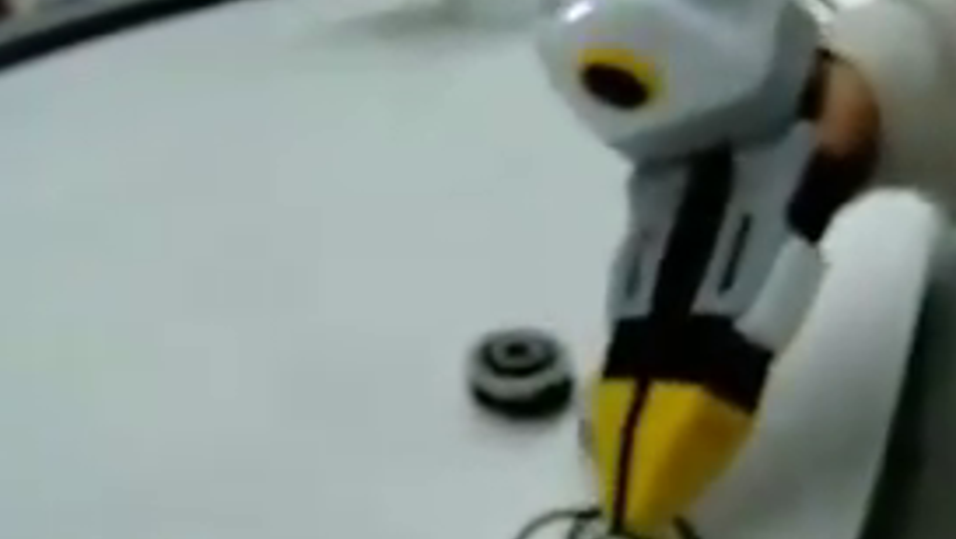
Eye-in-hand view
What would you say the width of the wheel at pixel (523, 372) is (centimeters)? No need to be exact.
4 centimeters
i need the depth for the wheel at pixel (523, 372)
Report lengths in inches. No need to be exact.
The wheel at pixel (523, 372) sits about 11 inches away.
